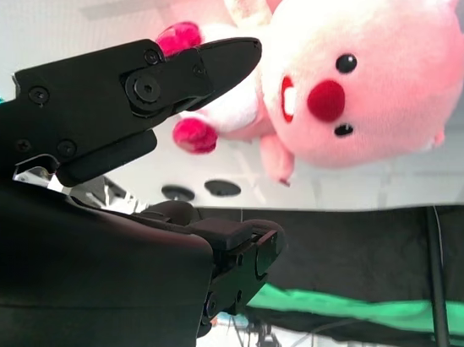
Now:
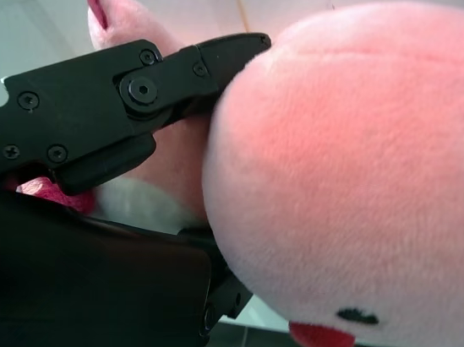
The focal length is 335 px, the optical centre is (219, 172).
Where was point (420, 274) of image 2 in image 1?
[396, 151]
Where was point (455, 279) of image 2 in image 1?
[407, 152]
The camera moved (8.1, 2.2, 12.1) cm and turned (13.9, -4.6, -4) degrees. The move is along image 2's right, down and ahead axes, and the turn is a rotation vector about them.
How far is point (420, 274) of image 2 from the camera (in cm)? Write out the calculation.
In image 1: (396, 151)
Lens distortion: small
Without the rotation = (396, 151) rotated by (-13.9, 4.6, 4) degrees = (434, 248)
Parallax in y = 248 − 274 = -26 px
Pixels from centre = 248 − 172 = 76 px
Depth = (focal length × move down − pixels from centre × move ahead) / parallax = (335 × 2.2 − 76 × 12.1) / (-26) = (737 − 919.6) / (-26) = -182.6 / (-26) = 7.0 cm
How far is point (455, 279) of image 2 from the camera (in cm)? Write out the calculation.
In image 1: (407, 152)
Lens distortion: small
Without the rotation = (407, 152) rotated by (-13.9, 4.6, 4) degrees = (447, 250)
Parallax in y = 250 − 279 = -29 px
Pixels from centre = 250 − 172 = 78 px
Depth = (focal length × move down − pixels from centre × move ahead) / parallax = (335 × 2.2 − 78 × 12.1) / (-29) = (737 − 943.8) / (-29) = -206.8 / (-29) = 7.1 cm
